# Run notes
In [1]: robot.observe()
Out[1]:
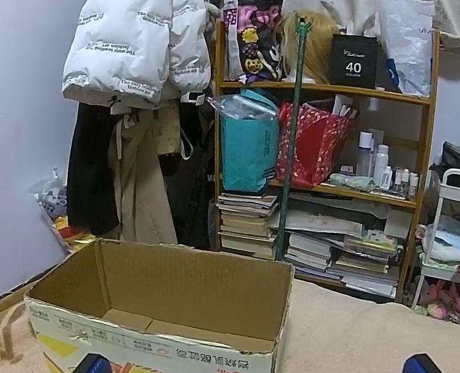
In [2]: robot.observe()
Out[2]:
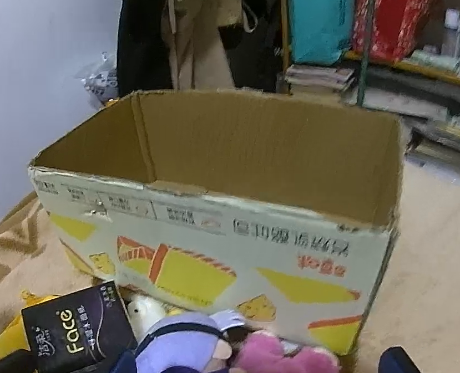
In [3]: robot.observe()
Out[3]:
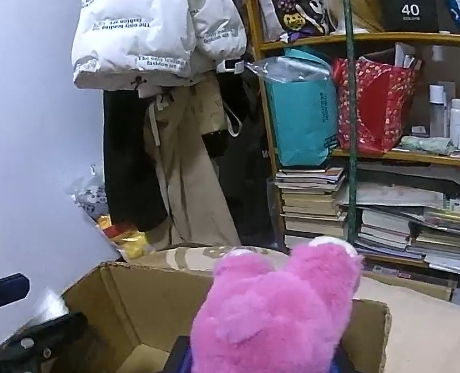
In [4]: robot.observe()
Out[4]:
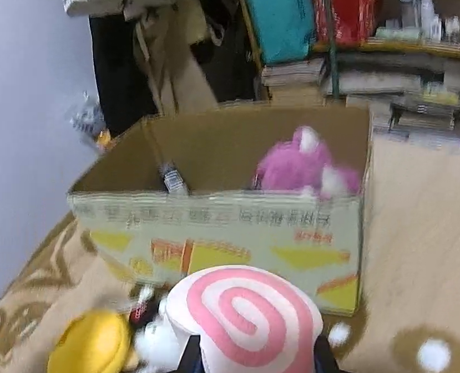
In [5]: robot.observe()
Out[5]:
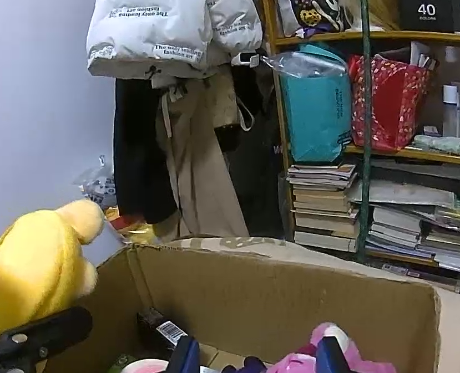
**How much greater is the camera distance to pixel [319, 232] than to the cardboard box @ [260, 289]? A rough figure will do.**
82 cm.

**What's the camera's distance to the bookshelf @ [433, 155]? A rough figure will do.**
79 cm.

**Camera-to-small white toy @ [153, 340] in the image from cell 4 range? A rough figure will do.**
23 cm.

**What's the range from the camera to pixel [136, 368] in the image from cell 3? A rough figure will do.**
30 cm.

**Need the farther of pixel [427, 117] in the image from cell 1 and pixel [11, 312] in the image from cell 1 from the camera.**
Pixel [427, 117] in the image from cell 1.

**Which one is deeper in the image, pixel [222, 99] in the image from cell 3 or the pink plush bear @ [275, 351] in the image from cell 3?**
Pixel [222, 99] in the image from cell 3.

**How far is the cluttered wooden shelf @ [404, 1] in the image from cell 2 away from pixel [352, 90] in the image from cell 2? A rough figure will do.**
33 cm.

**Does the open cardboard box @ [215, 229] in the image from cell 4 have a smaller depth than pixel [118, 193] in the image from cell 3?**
Yep.

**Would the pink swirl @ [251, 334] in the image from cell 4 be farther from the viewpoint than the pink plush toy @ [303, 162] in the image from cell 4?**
Nope.

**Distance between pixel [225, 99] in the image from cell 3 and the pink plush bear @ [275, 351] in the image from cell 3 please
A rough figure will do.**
108 cm.

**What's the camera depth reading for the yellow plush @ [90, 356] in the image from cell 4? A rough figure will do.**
22 cm.

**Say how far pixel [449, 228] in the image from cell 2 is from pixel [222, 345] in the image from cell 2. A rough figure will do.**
26 cm.

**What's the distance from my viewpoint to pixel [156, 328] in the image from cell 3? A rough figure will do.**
29 cm.

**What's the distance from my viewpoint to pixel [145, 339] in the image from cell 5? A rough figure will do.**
29 cm.

